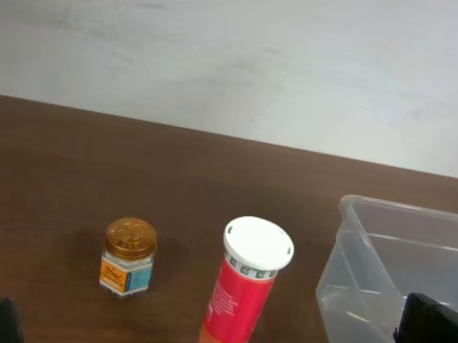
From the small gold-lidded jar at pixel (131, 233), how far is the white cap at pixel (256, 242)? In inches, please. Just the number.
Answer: 5.7
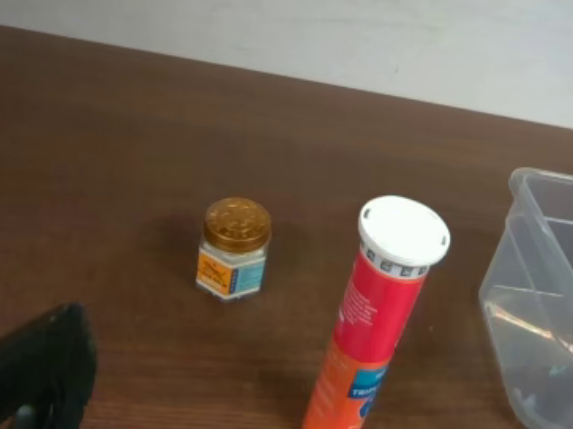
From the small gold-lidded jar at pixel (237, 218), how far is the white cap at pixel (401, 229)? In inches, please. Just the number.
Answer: 5.7
